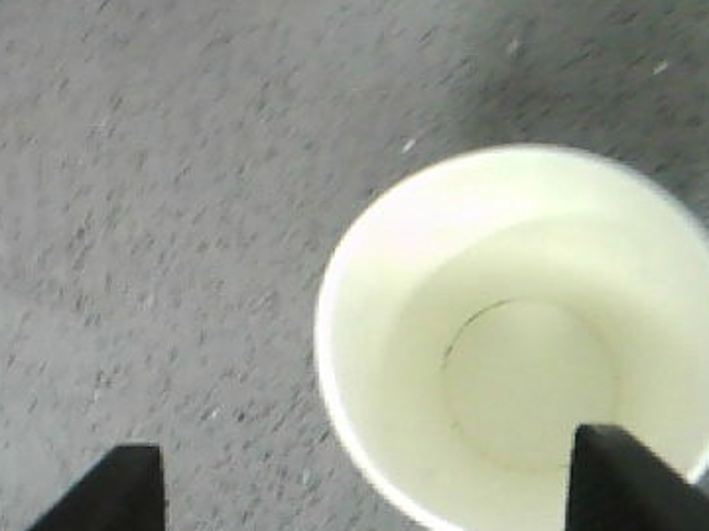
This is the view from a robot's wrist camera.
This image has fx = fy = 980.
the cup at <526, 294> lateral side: Right
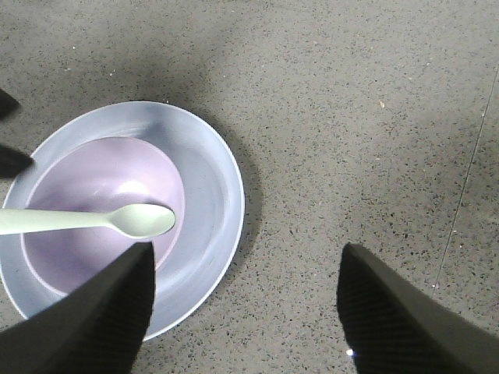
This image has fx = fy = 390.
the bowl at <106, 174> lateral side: Left
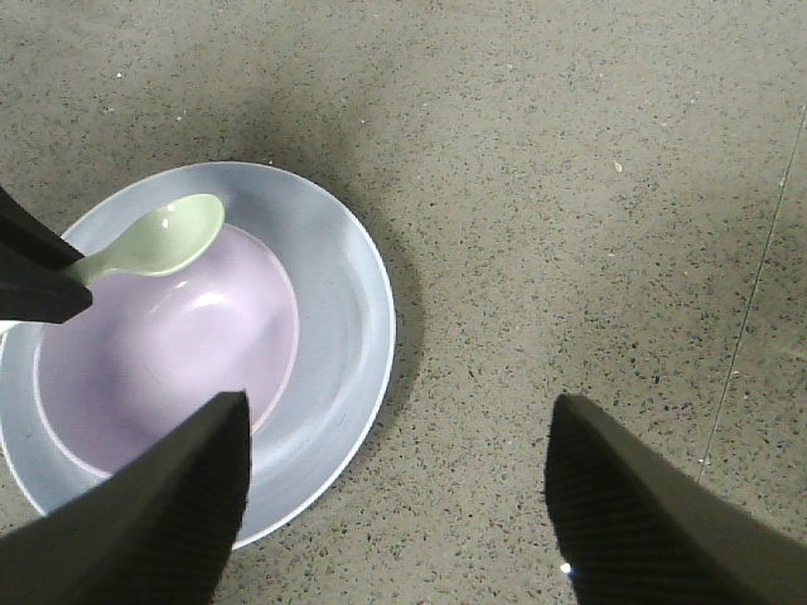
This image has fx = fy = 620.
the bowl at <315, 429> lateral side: Left
